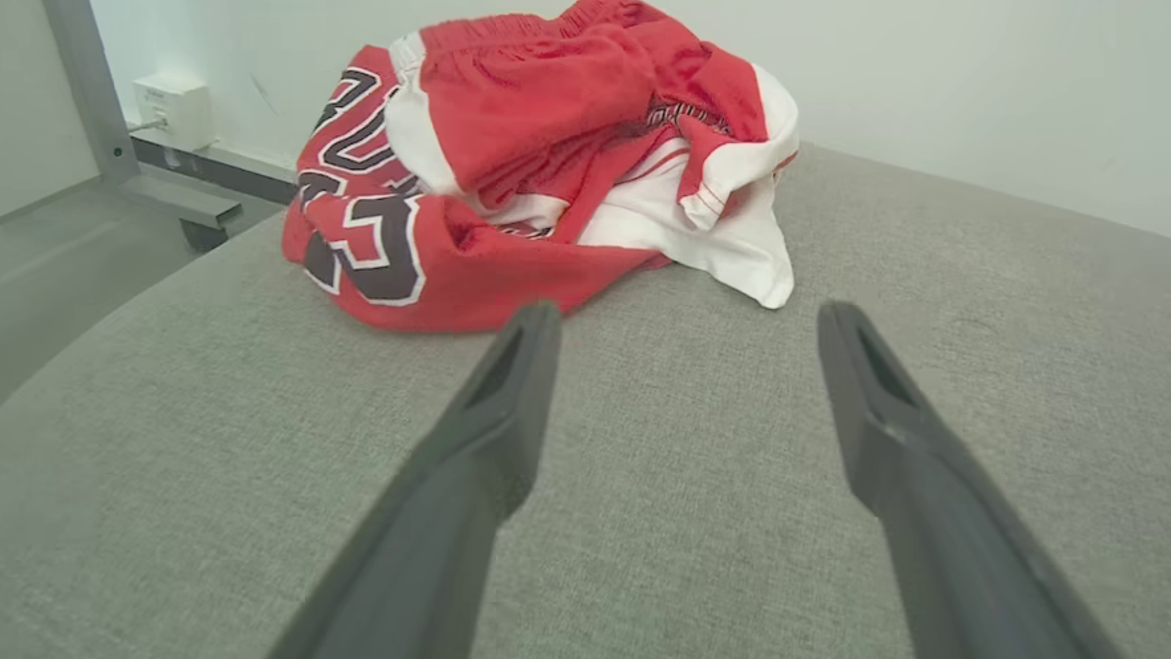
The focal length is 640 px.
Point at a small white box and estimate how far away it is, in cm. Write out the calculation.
Pixel: (173, 98)
Edges: (167, 73), (181, 148)
Apparent size = sqrt((181 - 167)^2 + (148 - 73)^2) = 76 px
True size: about 10.5 cm
Distance from the camera = focal length * true size / apparent size = 640 * 10.5 / 76 = 88.4 cm
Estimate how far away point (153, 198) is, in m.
0.796
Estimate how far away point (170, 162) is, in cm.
91.6
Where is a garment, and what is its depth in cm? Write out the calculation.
Pixel: (544, 151)
Edges: (299, 178), (796, 140)
Apparent size = sqrt((796 - 299)^2 + (178 - 140)^2) = 498 px
True size: about 22.7 cm
Distance from the camera = focal length * true size / apparent size = 640 * 22.7 / 498 = 29.2 cm
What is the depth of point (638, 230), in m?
0.308
